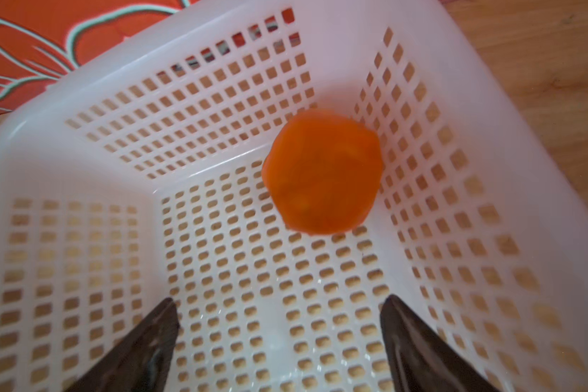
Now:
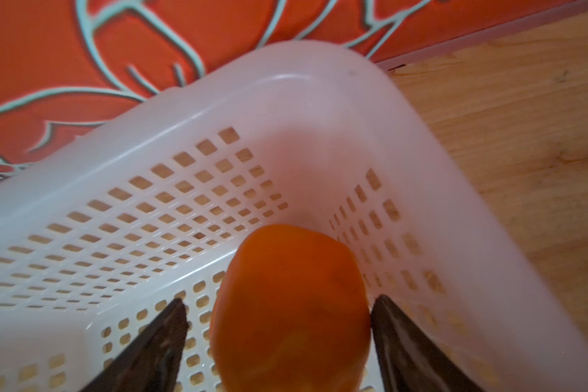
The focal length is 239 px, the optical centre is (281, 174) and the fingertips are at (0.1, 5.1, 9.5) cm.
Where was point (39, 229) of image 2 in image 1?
[137, 82]
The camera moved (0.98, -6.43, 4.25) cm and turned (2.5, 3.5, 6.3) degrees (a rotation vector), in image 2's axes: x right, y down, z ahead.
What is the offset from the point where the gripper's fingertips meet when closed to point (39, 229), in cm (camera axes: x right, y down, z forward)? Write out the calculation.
In image 1: (137, 82)
Lens distortion: small, but non-square pixels can throw off triangulation
Estimated depth ≈ 10.8 cm
Right of the camera = (x - centre x) · depth / focal length = (39 - 281) · 10.8 / 239 = -10.9 cm
Down from the camera = (y - centre y) · depth / focal length = (229 - 174) · 10.8 / 239 = 2.5 cm
Offset = (right, down, depth) - fingertips = (-10.9, 2.5, 10.8) - (0.1, 5.1, 9.5) = (-11.0, -2.6, 1.3) cm
Between the fingers? no
